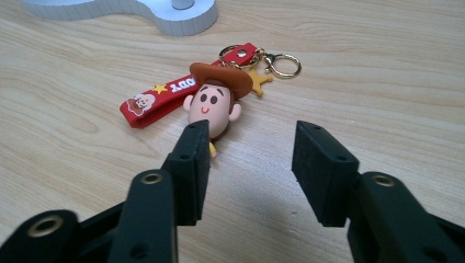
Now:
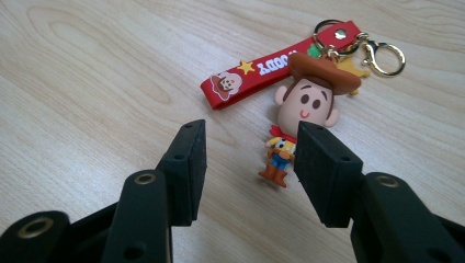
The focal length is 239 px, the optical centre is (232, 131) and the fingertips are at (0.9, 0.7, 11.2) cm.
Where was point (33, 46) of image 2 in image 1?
out of view
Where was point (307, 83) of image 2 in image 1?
[205, 86]
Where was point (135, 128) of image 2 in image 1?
[62, 158]
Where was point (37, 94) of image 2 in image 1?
out of view
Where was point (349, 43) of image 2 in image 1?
[249, 58]
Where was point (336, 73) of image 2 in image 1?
[227, 72]
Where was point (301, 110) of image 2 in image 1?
[202, 107]
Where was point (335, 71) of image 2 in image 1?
[223, 70]
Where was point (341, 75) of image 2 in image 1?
[232, 72]
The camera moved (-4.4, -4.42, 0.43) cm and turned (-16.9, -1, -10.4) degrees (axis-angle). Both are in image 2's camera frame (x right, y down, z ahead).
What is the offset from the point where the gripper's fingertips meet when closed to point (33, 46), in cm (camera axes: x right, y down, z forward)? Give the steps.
Same point in image 1: out of view, so can't triangulate
Depth ≈ 15.7 cm
Right of the camera = (x - centre x) × depth / focal length = (33 - 232) × 15.7 / 239 = -13.1 cm
Down from the camera = (y - centre y) × depth / focal length = (46 - 131) × 15.7 / 239 = -5.6 cm
Offset = (right, down, depth) - fingertips = (-13.1, -5.6, 15.7) - (0.9, 0.7, 11.2) = (-14.0, -6.3, 4.5) cm
Between the fingers? no
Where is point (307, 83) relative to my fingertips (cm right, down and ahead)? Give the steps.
Same point in image 1: (205, 86)
Lens distortion: small
Without the rotation = (205, 86) rotated by (16.9, 1, 10.4) degrees = (223, 2)
Shift in x = 223 - 307 = -84 px
Pixels from centre = 223 - 232 = -9 px
Depth = (focal length × move right - pixels from centre × move ahead) / shift = (239 × (-4.4) - (-9) × 0.43) / (-84) = (-1051.6 - (-3.87)) / (-84) = -1047.73 / (-84) = 12.5 cm
Right of the camera = (x - centre x) × depth / focal length = (307 - 232) × 12.5 / 239 = 3.9 cm
Down from the camera = (y - centre y) × depth / focal length = (83 - 131) × 12.5 / 239 = -2.5 cm
Offset = (right, down, depth) - fingertips = (3.9, -2.5, 12.5) - (0.9, 0.7, 11.2) = (3.0, -3.2, 1.3) cm
Between the fingers? no
